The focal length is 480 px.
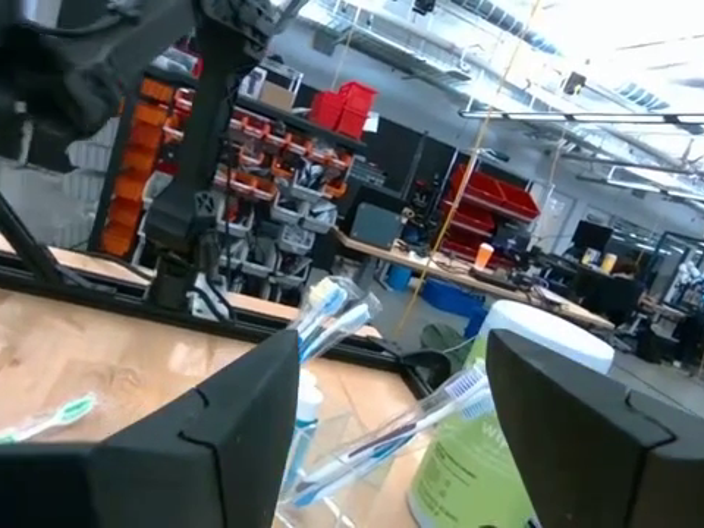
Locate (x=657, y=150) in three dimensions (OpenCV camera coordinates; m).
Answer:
(3.521, -1.311, 5.458)

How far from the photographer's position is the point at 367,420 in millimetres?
578

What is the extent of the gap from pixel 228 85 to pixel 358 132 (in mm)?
1767

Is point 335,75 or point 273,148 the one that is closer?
point 273,148

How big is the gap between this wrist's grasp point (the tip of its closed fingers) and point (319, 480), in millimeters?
311

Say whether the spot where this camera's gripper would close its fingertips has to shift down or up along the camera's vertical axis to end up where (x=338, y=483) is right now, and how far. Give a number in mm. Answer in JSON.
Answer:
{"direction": "down", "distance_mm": 159}

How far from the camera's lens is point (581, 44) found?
4573mm

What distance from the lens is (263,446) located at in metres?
0.076

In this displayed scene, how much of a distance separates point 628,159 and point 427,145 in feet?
8.404

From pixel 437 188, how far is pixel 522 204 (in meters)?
0.977

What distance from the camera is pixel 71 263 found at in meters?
0.672

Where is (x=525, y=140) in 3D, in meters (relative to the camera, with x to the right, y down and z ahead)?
(2.042, -1.460, 5.591)

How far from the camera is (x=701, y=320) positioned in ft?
18.061

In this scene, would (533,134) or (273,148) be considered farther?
(533,134)

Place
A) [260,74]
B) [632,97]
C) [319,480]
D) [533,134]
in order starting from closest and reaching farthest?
[319,480] → [260,74] → [632,97] → [533,134]

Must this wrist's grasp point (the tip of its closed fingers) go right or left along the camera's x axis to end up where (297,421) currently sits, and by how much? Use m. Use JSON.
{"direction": "left", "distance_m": 0.055}

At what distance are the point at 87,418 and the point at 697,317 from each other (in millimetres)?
6668

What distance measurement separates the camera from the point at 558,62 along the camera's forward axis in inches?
190.47

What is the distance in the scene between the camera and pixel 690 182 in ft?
18.281

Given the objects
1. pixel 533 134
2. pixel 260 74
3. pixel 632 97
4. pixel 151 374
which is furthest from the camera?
pixel 533 134

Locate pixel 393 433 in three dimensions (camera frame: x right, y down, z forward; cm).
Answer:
(3.1, 12.6, 35.1)

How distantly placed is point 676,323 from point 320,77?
499.5 cm

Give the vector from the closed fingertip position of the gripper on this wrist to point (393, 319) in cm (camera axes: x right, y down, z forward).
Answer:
(31.0, 40.7, 356.8)

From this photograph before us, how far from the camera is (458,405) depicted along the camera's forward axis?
345 mm

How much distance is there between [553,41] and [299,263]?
3.809 meters

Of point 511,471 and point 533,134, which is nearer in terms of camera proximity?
point 511,471

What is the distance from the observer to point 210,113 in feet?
1.859
